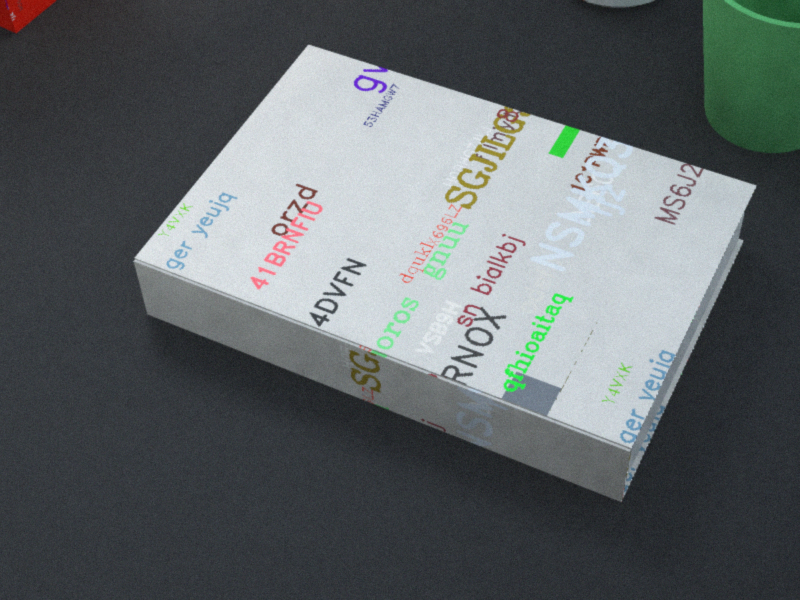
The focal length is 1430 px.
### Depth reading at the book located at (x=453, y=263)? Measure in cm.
57

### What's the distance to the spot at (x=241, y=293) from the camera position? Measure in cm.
56

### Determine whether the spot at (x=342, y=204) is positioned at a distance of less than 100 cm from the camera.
yep

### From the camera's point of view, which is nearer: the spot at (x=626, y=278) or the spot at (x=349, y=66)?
spot at (x=626, y=278)

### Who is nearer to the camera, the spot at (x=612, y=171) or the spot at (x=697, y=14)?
spot at (x=612, y=171)

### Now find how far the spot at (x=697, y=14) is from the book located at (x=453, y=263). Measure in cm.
23

